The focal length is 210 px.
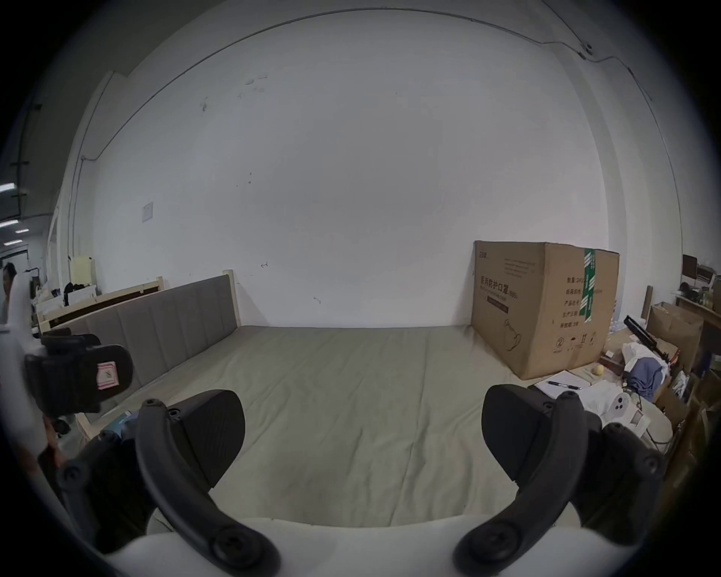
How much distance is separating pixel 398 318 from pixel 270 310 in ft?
2.618

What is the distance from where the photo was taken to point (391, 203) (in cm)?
109.2

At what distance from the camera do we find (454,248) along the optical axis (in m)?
1.103

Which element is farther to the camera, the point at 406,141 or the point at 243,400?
the point at 406,141

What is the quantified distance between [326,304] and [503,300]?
0.937 metres

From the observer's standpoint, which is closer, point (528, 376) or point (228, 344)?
point (528, 376)

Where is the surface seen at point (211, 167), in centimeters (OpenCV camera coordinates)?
(-108.1, -88.7, 114.6)

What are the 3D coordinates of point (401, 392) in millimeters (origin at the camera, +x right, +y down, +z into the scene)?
(133, 336, 636)

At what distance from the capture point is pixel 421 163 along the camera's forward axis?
1017 mm

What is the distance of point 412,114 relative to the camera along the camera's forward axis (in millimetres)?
949

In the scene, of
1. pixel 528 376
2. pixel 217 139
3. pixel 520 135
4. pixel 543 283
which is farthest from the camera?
pixel 217 139

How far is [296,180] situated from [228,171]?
557 mm

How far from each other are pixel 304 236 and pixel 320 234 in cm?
9.6

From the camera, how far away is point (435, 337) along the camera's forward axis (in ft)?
3.406

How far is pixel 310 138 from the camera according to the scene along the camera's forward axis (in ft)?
3.461

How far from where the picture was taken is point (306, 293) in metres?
1.242

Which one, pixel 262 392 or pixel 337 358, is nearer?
pixel 262 392

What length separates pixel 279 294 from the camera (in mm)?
1260

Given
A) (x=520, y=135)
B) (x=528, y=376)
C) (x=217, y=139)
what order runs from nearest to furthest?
(x=528, y=376), (x=520, y=135), (x=217, y=139)

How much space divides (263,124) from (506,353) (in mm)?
1893

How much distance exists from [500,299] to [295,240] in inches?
44.07

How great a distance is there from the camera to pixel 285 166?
1.104m

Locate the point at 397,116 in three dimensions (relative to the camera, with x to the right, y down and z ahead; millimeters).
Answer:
(216, -1002, 965)
